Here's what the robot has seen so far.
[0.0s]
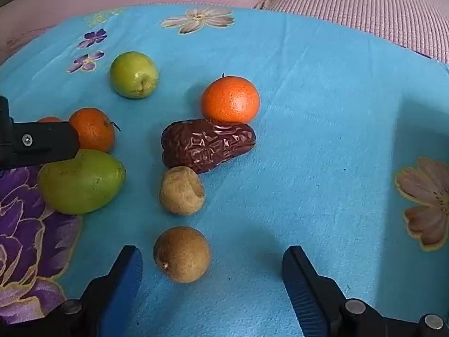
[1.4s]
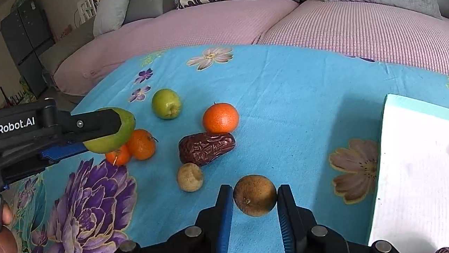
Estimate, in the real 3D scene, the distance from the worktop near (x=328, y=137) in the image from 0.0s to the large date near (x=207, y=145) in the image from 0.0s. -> 7.9 cm
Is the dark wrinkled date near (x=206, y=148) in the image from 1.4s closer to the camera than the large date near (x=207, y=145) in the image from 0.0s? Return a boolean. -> false
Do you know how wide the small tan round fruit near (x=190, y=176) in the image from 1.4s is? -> 2.4 cm
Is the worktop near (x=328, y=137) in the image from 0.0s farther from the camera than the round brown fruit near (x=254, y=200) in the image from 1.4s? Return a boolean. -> true
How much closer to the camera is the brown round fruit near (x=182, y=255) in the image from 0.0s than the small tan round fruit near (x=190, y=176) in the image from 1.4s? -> 6.1 cm
